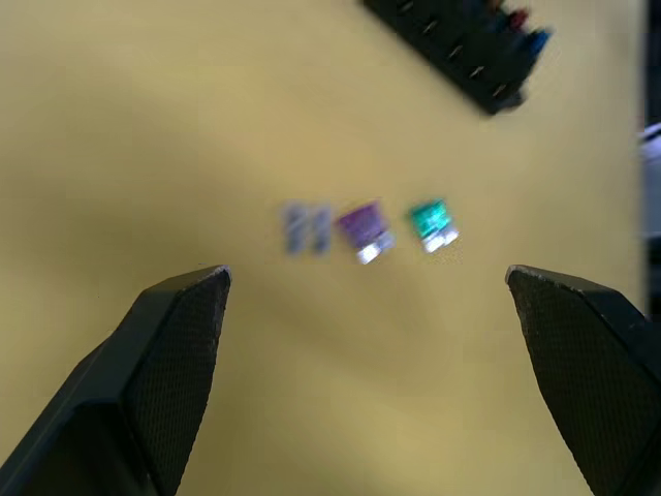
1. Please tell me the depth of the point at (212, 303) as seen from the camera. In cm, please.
8.8
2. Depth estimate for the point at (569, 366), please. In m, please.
0.076
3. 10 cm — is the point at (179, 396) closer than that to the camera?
Yes
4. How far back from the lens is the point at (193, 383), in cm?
7.6
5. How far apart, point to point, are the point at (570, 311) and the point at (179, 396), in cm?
7.3
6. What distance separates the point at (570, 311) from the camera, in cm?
7.6
